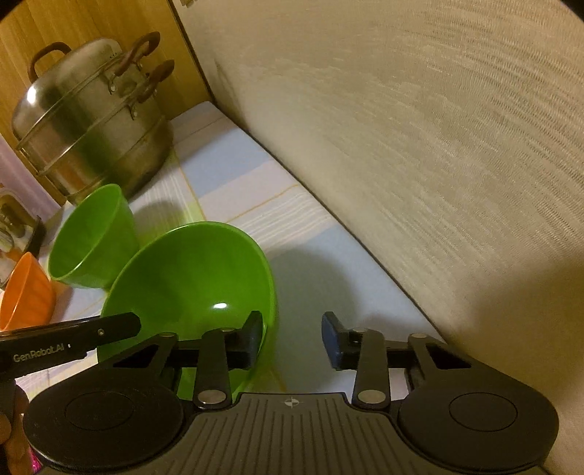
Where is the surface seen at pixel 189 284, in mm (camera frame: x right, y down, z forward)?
(-84, 26, 214)

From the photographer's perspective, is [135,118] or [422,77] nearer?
[422,77]

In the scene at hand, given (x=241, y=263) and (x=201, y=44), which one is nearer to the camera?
(x=241, y=263)

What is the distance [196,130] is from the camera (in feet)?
1.56

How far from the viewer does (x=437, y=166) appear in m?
0.11

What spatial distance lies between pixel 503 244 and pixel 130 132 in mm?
455

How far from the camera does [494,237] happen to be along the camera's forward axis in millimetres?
97

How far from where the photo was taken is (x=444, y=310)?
0.17m

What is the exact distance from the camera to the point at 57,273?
9.90 inches

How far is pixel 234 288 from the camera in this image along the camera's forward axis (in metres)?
0.20

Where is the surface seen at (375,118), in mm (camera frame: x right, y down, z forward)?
(46, -74, 132)

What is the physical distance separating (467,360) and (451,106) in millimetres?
91

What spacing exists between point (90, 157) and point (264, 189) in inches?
10.90

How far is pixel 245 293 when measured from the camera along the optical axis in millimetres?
198

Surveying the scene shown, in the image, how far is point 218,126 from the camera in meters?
0.45

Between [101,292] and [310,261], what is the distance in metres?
0.28

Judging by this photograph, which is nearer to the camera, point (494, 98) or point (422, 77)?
point (494, 98)

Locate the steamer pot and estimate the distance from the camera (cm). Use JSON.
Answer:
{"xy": [91, 117], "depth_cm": 27.3}
